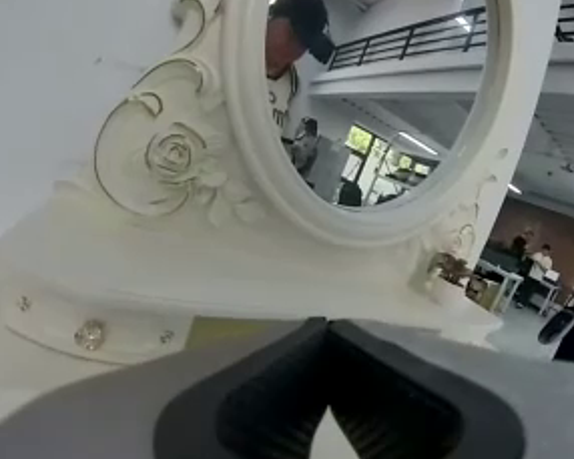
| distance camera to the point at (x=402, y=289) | 51.2 cm |
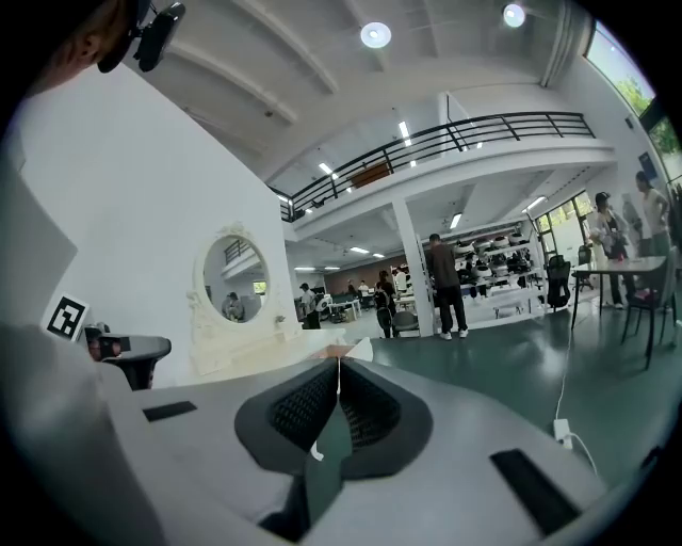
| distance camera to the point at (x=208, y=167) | 76.5 cm |
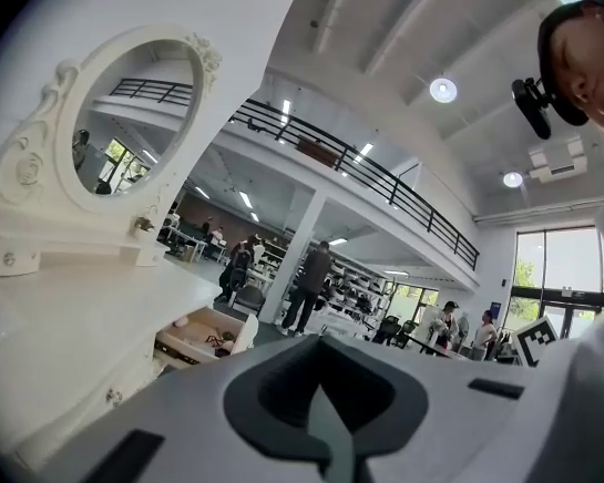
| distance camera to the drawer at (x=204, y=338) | 52.1 cm |
